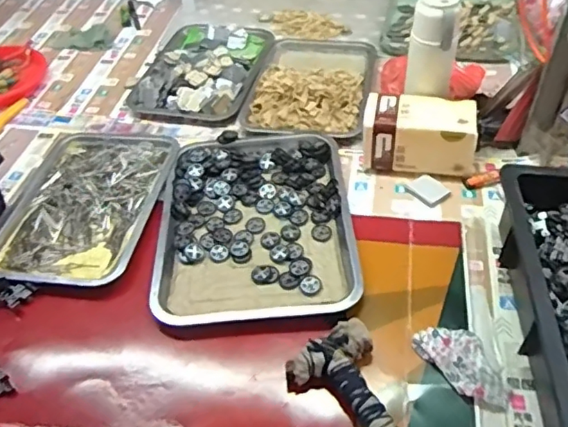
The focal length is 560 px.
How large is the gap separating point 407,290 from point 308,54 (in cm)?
59.9

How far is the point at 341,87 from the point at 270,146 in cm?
18.7

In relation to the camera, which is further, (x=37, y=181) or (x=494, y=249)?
(x=37, y=181)

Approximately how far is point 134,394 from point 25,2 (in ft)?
3.710

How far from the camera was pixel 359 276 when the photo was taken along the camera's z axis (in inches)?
26.66

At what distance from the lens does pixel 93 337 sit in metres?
0.669

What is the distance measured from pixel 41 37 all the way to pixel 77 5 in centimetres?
15.6

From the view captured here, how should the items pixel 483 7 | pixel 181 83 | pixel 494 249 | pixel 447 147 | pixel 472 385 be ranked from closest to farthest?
pixel 472 385
pixel 494 249
pixel 447 147
pixel 181 83
pixel 483 7

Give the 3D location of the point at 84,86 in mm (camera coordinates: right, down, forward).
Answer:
(-387, -246, 1079)

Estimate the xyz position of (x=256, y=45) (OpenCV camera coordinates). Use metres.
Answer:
(-0.056, -0.343, 1.133)

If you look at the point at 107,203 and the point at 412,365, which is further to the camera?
the point at 107,203

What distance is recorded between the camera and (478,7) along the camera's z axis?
116.5cm

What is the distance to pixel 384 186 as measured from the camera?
0.818 m

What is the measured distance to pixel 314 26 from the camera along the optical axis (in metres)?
1.167

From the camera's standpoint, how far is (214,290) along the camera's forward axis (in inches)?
27.78

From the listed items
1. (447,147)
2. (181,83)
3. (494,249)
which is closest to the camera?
(494,249)

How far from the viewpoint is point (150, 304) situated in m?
0.679

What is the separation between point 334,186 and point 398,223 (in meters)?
0.103

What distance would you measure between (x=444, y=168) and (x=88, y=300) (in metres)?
0.522

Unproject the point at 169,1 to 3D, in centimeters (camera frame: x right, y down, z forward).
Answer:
(-26.7, -49.5, 129.3)

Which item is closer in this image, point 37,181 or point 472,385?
point 472,385

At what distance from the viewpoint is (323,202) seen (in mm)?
784

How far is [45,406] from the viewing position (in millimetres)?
605
